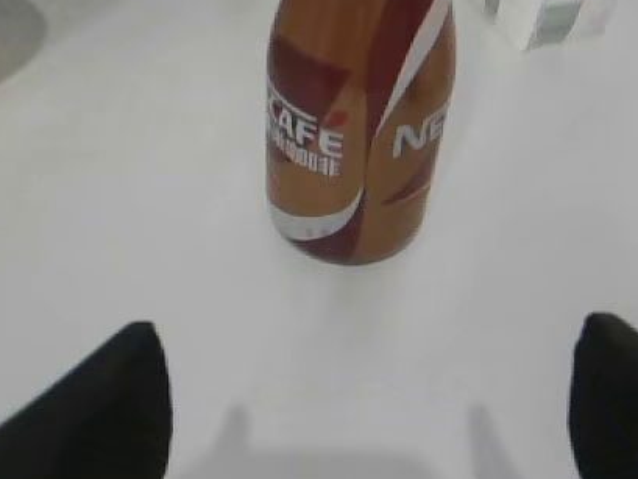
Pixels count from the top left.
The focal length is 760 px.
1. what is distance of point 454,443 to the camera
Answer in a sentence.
It's 0.215 meters away.
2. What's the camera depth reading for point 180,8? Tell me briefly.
Close to 0.342 meters.
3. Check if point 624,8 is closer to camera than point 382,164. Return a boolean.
false
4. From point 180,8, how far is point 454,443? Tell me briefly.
Around 0.226 meters, point to point.
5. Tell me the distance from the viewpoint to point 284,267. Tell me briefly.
Close to 0.252 meters.
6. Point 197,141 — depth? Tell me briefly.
0.288 meters or so.
